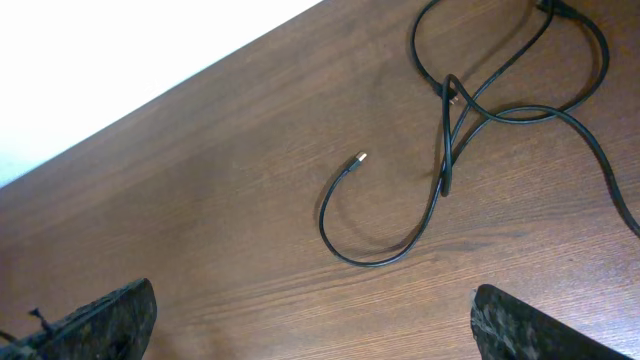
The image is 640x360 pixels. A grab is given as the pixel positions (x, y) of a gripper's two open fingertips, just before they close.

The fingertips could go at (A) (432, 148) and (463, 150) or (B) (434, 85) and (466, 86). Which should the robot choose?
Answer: A

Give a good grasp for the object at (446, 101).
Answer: [[435, 131], [461, 129]]

